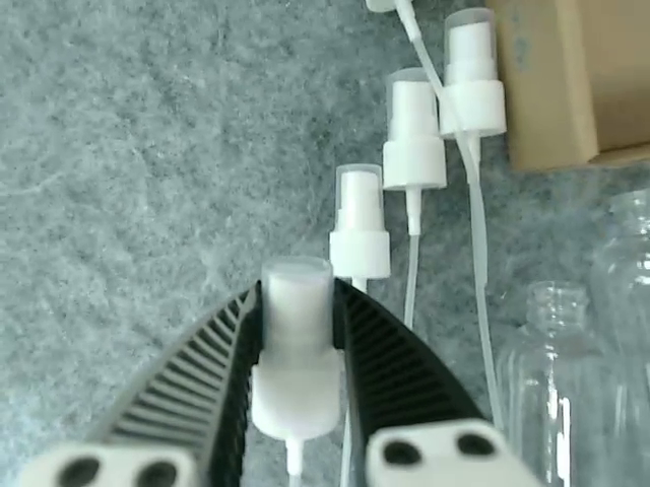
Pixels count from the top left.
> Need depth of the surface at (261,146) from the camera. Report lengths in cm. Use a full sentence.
The depth of the surface at (261,146) is 18.7 cm.
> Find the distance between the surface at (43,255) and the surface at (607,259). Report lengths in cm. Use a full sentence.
In the real scene, the surface at (43,255) and the surface at (607,259) are separated by 23.3 cm, point to point.
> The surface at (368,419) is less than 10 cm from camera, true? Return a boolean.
true
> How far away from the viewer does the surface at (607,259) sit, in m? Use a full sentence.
The estimated depth of the surface at (607,259) from the camera is 0.182 m.
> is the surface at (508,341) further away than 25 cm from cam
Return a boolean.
false
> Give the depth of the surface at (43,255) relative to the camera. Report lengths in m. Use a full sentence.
Seen from the camera, the surface at (43,255) lies at a depth of 0.198 m.
